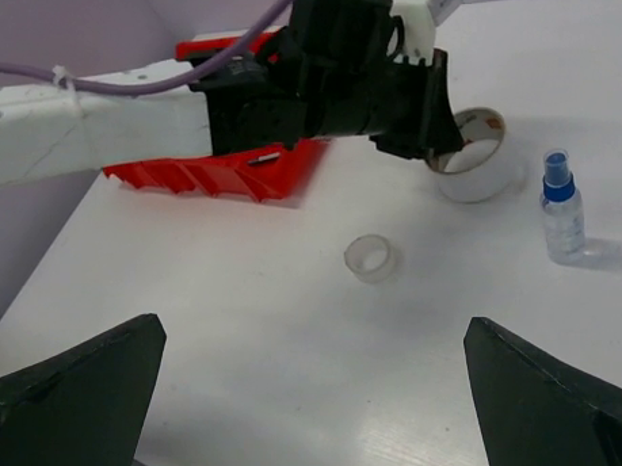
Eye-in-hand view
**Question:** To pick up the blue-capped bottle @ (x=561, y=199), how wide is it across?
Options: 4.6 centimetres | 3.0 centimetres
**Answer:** 3.0 centimetres

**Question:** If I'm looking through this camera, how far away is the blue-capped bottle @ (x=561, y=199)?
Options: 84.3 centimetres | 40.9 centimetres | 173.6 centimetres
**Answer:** 40.9 centimetres

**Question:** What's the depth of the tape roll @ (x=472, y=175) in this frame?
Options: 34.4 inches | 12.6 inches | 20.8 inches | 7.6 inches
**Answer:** 20.8 inches

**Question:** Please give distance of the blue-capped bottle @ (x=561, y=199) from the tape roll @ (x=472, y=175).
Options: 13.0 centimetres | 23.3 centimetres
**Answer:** 13.0 centimetres

